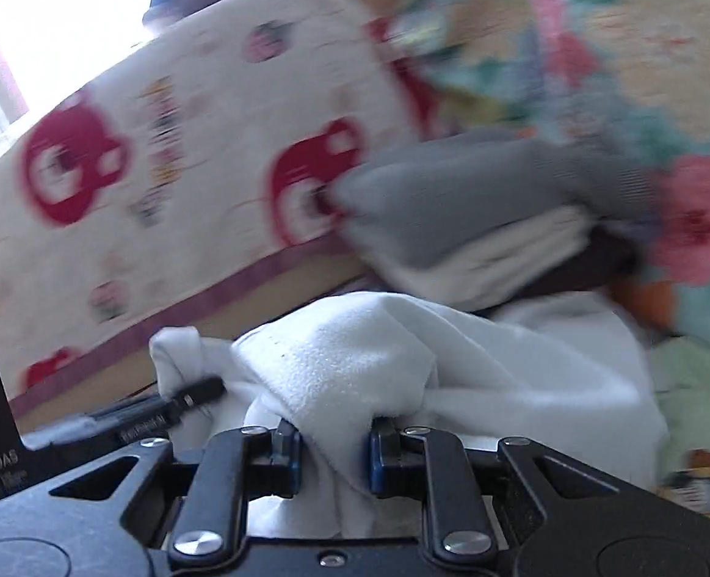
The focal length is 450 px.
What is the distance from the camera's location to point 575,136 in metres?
0.499

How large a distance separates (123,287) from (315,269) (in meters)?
0.356

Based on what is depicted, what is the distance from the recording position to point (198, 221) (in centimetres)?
74.6

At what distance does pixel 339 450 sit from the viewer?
4.32 inches

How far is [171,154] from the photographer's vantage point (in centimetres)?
70.4

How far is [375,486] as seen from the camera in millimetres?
92

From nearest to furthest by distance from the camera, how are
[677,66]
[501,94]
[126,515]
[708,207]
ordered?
1. [126,515]
2. [677,66]
3. [708,207]
4. [501,94]

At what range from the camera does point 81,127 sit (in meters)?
0.659

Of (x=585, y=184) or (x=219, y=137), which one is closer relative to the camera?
(x=585, y=184)

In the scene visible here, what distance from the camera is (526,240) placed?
391 millimetres

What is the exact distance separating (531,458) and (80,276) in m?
0.841

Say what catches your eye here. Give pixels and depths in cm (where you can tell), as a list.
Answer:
- garment [521,374]
- bear cushion [168,179]: 71.4 cm
- flower quilt [704,69]

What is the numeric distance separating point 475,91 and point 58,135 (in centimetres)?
72.9

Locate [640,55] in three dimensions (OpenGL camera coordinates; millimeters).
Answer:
(276, 225, -332)

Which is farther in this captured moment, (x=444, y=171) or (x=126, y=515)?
(x=444, y=171)

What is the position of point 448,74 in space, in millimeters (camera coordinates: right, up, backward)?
(166, 375, -723)

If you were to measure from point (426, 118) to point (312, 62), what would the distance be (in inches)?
8.54

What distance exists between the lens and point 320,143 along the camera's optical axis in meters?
0.743
